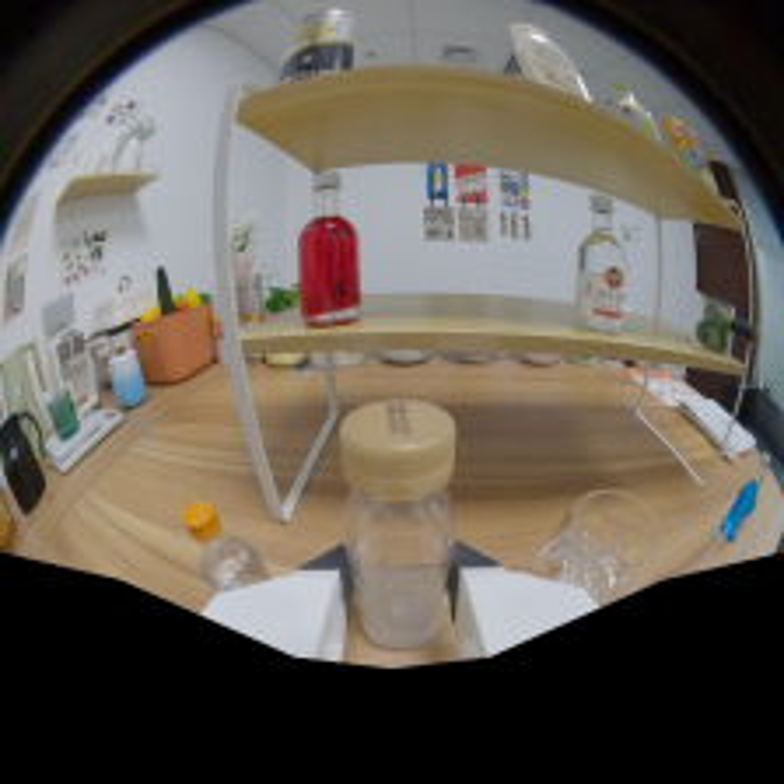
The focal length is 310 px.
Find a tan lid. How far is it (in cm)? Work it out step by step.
Location: (397, 442)
Opposite edges: (341, 449), (453, 449)
Size in pixels = 453 - 341 = 112 px
Real size ~ 3.2 cm
Distance from the camera = focal length * real size / size in pixels = 310 * 3.2 / 112 = 8.9 cm
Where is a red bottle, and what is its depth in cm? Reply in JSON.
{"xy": [330, 264], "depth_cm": 16.2}
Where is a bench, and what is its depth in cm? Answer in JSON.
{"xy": [159, 509], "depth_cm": 22.7}
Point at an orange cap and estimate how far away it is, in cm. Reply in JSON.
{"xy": [204, 519], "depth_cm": 11.5}
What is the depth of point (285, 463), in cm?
31.4
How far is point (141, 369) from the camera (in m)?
0.539
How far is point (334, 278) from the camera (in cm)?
16.6
